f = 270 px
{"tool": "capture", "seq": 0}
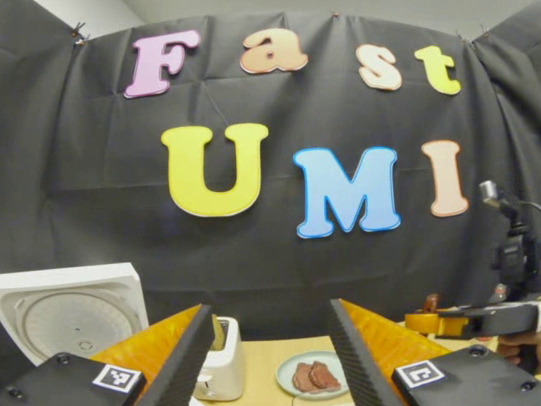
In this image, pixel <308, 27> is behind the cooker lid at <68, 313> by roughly 21.7 inches.
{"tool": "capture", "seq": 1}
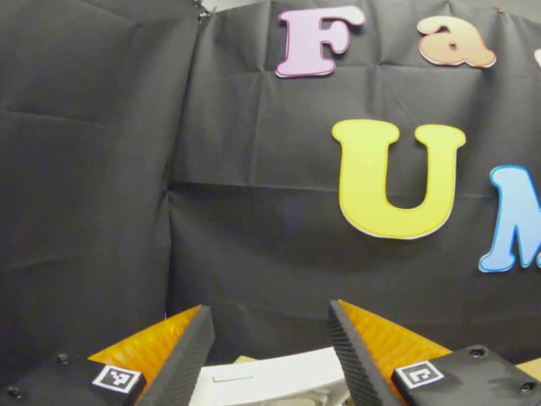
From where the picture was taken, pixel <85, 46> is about 18.2 inches away.
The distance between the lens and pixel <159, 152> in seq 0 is 31.5 inches.
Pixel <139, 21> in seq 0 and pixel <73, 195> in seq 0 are 91.5 inches apart.
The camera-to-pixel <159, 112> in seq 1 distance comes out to 28.9 inches.
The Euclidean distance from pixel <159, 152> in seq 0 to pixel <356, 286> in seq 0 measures 31.9 inches.
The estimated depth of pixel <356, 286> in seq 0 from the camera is 31.7 inches.
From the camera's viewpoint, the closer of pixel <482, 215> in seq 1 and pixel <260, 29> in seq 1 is pixel <482, 215> in seq 1.
